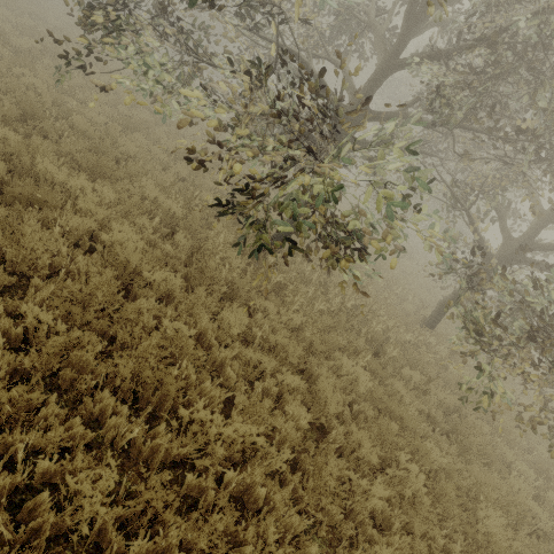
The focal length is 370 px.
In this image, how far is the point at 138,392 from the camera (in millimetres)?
4511

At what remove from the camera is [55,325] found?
4.46 meters

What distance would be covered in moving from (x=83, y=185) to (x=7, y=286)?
2.51 metres

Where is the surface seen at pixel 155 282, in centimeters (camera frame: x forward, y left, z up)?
(567, 188, -7)

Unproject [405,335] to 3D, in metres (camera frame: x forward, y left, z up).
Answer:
(10.01, -3.40, -1.51)

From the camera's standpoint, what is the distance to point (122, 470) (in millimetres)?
3833

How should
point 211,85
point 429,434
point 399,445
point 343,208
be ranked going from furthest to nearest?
point 343,208 → point 429,434 → point 399,445 → point 211,85

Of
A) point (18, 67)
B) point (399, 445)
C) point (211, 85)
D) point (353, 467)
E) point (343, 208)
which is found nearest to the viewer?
point (211, 85)

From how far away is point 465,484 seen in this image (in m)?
6.44

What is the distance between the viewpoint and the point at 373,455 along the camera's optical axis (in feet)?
17.8

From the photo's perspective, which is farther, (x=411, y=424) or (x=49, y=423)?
(x=411, y=424)

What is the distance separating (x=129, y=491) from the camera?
12.2ft

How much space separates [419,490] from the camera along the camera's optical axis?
5744mm

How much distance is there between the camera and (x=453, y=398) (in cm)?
854

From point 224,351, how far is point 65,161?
5.52m

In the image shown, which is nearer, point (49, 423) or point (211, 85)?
point (49, 423)

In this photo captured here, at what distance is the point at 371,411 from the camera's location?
6198 mm

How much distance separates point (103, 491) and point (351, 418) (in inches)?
167

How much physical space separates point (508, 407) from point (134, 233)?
6.71 m

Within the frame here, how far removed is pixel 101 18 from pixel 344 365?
798 cm

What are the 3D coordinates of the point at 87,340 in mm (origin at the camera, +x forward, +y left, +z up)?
(4301, 2192, -710)

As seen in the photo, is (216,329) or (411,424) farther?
(411,424)

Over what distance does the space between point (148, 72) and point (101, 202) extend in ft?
8.43
